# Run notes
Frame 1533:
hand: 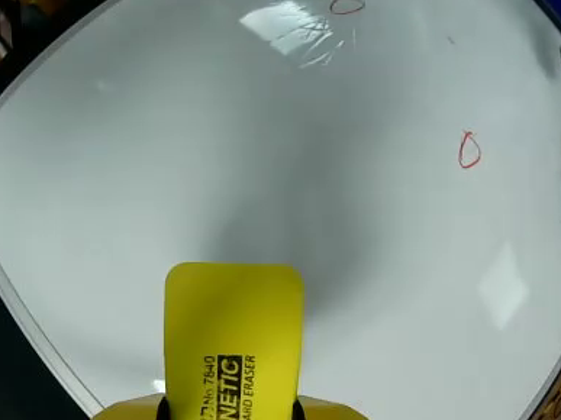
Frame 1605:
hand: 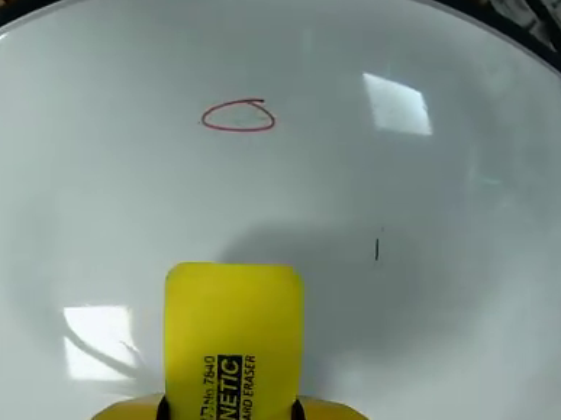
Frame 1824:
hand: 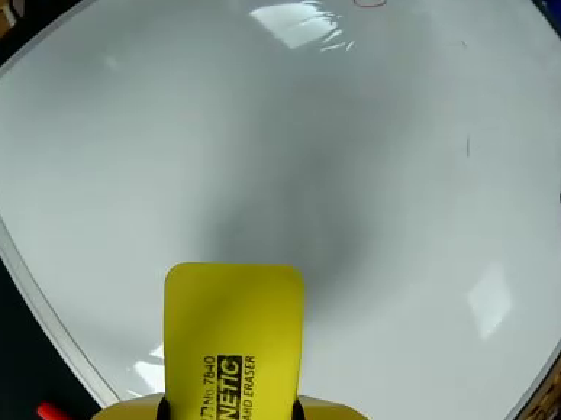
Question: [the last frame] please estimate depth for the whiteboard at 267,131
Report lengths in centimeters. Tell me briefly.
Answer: About 20 centimeters from the camera.

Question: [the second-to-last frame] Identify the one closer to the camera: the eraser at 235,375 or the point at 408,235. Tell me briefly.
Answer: Looks like the eraser at 235,375.

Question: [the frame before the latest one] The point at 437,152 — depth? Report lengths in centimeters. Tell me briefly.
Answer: 19 centimeters or so.

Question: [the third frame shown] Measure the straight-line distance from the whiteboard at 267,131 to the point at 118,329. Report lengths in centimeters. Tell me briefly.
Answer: Close to 16 centimeters.

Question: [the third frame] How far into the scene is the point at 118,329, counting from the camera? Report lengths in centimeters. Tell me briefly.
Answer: Depth: 16 centimeters.

